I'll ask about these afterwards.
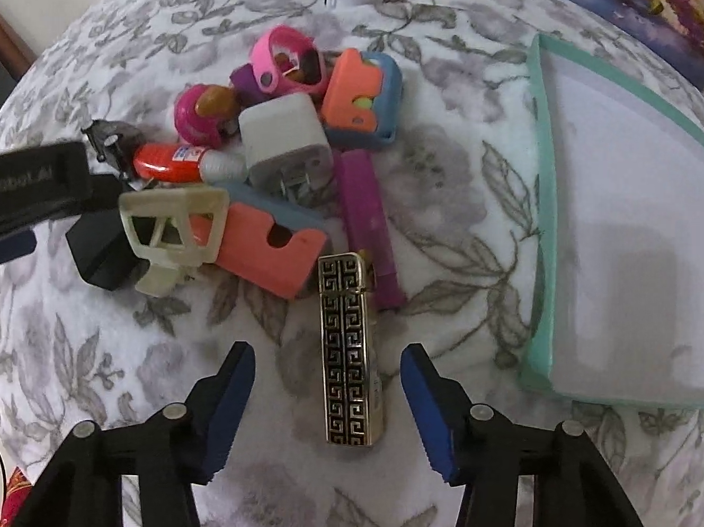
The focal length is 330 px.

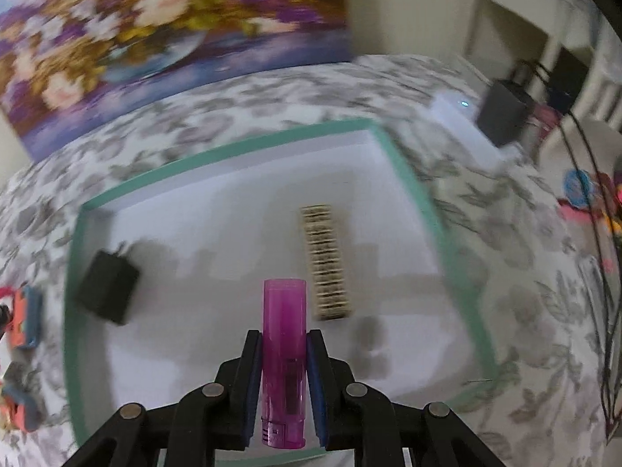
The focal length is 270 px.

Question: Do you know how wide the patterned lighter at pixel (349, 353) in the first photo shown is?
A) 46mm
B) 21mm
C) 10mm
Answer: B

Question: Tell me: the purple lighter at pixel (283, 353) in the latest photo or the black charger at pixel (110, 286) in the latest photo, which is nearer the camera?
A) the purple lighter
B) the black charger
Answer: A

